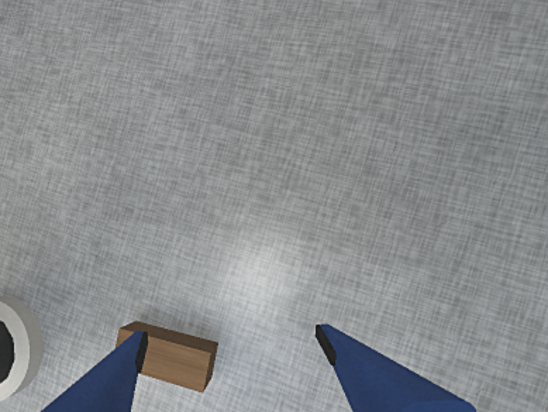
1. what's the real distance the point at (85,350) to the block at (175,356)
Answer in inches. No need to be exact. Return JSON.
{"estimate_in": 4}
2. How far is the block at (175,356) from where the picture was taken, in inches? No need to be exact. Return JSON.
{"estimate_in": 9}
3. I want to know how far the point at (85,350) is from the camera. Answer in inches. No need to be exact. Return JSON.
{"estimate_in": 10}
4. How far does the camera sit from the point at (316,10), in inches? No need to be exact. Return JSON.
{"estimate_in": 12}
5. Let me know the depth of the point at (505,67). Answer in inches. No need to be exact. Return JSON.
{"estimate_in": 11}
